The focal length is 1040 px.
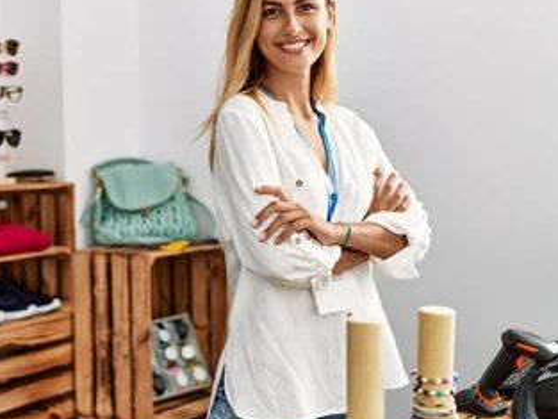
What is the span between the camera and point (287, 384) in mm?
2120

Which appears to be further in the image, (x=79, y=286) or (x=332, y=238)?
(x=79, y=286)

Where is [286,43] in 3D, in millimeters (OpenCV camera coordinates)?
(14, -350, 2220)

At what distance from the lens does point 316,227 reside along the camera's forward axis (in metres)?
2.11

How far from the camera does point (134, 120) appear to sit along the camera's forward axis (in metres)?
3.45

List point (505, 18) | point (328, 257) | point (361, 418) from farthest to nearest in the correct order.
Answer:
point (505, 18), point (328, 257), point (361, 418)

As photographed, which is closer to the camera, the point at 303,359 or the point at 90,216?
the point at 303,359

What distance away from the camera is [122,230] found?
10.4 ft

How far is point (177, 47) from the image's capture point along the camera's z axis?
11.0ft

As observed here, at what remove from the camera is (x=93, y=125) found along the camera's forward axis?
3287 millimetres

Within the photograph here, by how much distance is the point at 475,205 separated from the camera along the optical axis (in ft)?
9.45

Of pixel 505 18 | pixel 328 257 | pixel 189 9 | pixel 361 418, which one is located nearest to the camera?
pixel 361 418

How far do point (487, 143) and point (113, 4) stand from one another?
4.22ft

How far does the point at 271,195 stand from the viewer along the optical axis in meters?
2.10

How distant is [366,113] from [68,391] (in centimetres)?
123

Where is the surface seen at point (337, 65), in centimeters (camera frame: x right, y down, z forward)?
(17, -42, 306)

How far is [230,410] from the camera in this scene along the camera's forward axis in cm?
217

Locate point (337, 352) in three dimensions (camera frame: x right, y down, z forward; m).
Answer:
(0.12, 0.30, 2.18)

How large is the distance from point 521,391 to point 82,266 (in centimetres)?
155

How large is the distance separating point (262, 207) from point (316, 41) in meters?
0.40

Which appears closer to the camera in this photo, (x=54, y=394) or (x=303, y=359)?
(x=303, y=359)

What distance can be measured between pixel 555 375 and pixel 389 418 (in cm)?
84

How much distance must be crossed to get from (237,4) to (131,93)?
4.07 ft
